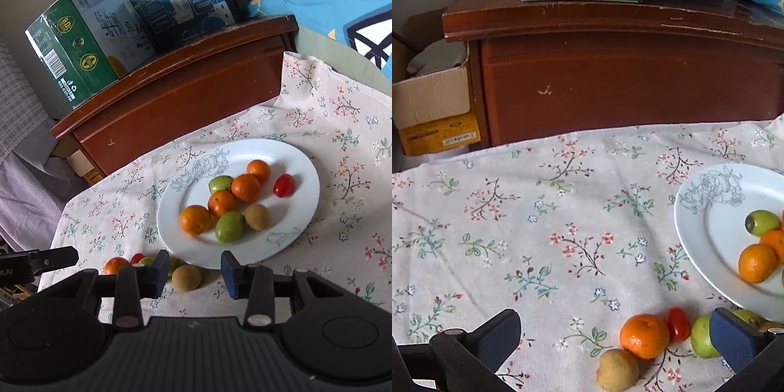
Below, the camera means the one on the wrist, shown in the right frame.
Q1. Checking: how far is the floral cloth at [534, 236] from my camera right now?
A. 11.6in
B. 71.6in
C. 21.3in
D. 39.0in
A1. A

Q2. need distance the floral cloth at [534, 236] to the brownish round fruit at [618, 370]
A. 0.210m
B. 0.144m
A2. B

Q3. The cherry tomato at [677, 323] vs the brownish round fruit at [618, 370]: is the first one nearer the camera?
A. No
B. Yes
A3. A

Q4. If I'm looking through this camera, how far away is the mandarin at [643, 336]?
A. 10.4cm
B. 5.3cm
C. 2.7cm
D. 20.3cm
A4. D

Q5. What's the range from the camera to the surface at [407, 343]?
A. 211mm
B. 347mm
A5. A

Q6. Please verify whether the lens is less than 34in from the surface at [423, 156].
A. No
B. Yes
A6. B

